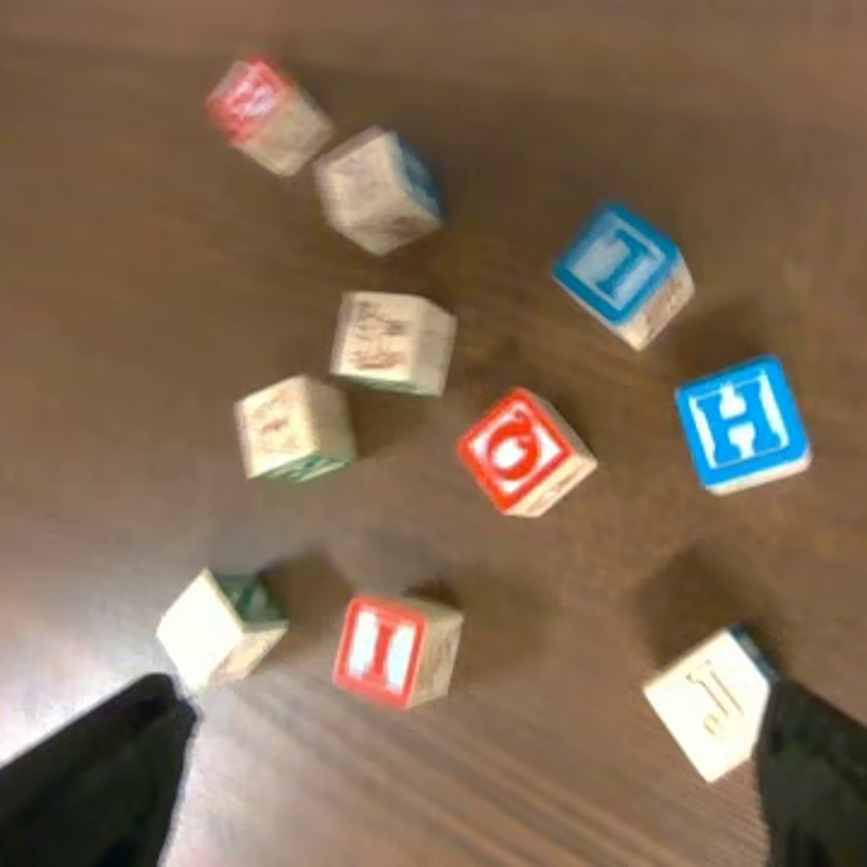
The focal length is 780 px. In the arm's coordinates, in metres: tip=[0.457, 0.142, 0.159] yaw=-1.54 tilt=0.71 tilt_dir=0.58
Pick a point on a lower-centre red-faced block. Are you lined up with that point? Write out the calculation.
Lower-centre red-faced block: at (396, 653)
Spot straight below the gripper: (686, 620)
Gap right in the image ≈ -0.087 m
Gap up in the image ≈ -0.011 m
Image right, in the arm's axes = (cos(yaw), sin(yaw)) = (cos(-1.54), sin(-1.54)) = (0.031, -1.000)
Image up, in the arm's axes = (-sin(yaw), cos(yaw)) = (1.000, 0.031)
Move = gap right · image right + gap up · image up = -0.087 · (0.031, -1.000) + (-0.011) · (1.000, 0.031) = (-0.014, 0.087) m
Goal = tip + move = (0.457, 0.142) + (-0.014, 0.087) = (0.443, 0.229) m
Distance to move = √((-0.014)² + 0.087²) = 0.088 m
Lined up (within 0.02 m)? 0.088 ≥ 0.02, so no
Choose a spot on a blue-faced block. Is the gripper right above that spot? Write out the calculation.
Blue-faced block: at (745, 429)
Spot straight below the gripper: (686, 620)
Gap right in the image ≈ 0.024 m
Gap up in the image ≈ 0.054 m
Image right, in the arm's axes = (cos(yaw), sin(yaw)) = (cos(-1.54), sin(-1.54)) = (0.031, -1.000)
Image up, in the arm's axes = (-sin(yaw), cos(yaw)) = (1.000, 0.031)
Move = gap right · image right + gap up · image up = 0.024 · (0.031, -1.000) + 0.054 · (1.000, 0.031) = (0.055, -0.022) m
Goal = tip + move = (0.457, 0.142) + (0.055, -0.022) = (0.512, 0.120) m
Distance to move = √(0.055² + (-0.022)²) = 0.059 m
Lined up (within 0.02 m)? 0.059 ≥ 0.02, so no
